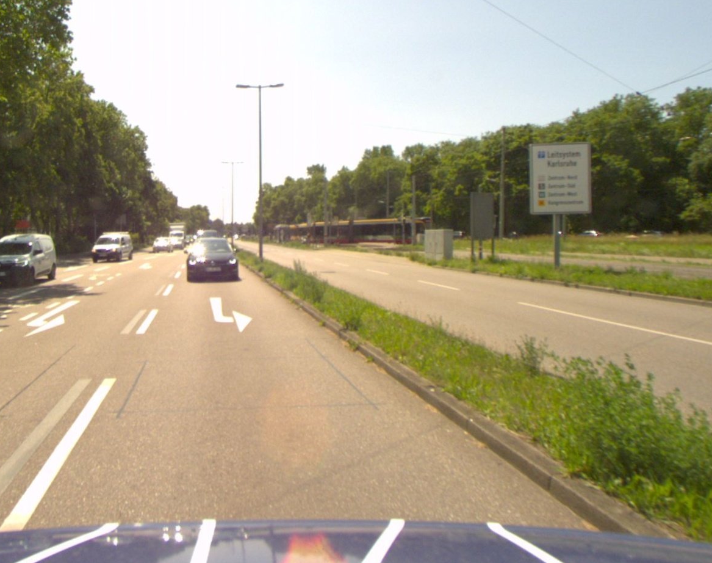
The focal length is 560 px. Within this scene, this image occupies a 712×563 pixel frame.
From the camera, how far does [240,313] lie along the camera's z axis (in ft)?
37.7

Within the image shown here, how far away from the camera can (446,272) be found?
24.7 m

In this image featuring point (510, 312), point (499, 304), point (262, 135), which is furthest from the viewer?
point (262, 135)

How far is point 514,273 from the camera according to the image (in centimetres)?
2170

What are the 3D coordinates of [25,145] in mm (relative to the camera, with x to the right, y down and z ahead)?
(-23477, -9598, 34604)

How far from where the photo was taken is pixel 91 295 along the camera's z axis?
14.8 meters

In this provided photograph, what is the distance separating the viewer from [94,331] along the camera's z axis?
916 centimetres

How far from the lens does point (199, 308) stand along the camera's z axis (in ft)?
40.1

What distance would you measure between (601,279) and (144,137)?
50.2 meters

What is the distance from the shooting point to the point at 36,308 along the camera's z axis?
1209cm

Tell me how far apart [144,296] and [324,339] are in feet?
24.8

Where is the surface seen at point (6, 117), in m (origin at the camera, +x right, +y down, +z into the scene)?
(-21.60, -10.14, 29.74)

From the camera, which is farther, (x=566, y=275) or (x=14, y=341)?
(x=566, y=275)

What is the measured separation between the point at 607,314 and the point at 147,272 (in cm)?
1719

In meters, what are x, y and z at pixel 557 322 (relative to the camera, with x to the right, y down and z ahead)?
(3.50, 0.71, 11.84)

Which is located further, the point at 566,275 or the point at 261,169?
the point at 261,169

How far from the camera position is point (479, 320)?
1158 centimetres

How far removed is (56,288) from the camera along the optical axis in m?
16.6

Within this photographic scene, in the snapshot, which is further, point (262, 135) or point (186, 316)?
point (262, 135)

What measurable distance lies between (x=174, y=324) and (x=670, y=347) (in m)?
7.81

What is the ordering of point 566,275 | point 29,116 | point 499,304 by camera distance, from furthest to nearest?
point 29,116
point 566,275
point 499,304

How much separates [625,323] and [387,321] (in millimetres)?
4583

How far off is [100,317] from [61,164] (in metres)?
35.0
